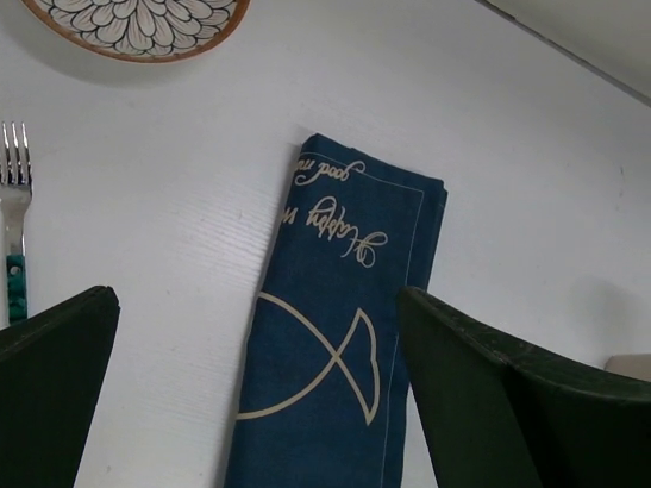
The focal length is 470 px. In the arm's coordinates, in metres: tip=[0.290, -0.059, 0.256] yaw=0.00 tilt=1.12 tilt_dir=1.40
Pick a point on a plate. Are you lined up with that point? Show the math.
Plate: pixel (133, 6)
Where the gripper would land if lowered straight down: (163, 321)
Error right in the image: about -0.039 m
Error up in the image: about 0.267 m
Image right, in the arm's axes = (cos(yaw), sin(yaw)) = (cos(0.00), sin(0.00)) = (1.000, 0.000)
Image up, in the arm's axes = (-sin(yaw), cos(yaw)) = (0.000, 1.000)
Move = error right * image right + error up * image up = -0.039 * (1.000, 0.000) + 0.267 * (0.000, 1.000) = (-0.039, 0.267) m
New position = tip + move = (0.290, -0.059) + (-0.039, 0.267) = (0.251, 0.208) m
Length of the move = sqrt((-0.039)^2 + 0.267^2) = 0.270 m
Lined up (within 0.02 m)? 0.270 >= 0.02, so no
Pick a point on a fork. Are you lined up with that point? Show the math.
Fork: pixel (12, 154)
Where the gripper would land if lowered straight down: (163, 321)
Error right in the image: about -0.121 m
Error up in the image: about 0.125 m
Image right, in the arm's axes = (cos(yaw), sin(yaw)) = (cos(0.00), sin(0.00)) = (1.000, 0.000)
Image up, in the arm's axes = (-sin(yaw), cos(yaw)) = (0.000, 1.000)
Move = error right * image right + error up * image up = -0.121 * (1.000, 0.000) + 0.125 * (0.000, 1.000) = (-0.121, 0.125) m
New position = tip + move = (0.290, -0.059) + (-0.121, 0.125) = (0.169, 0.066) m
Length of the move = sqrt((-0.121)^2 + 0.125^2) = 0.174 m
Lined up (within 0.02 m)? 0.174 >= 0.02, so no
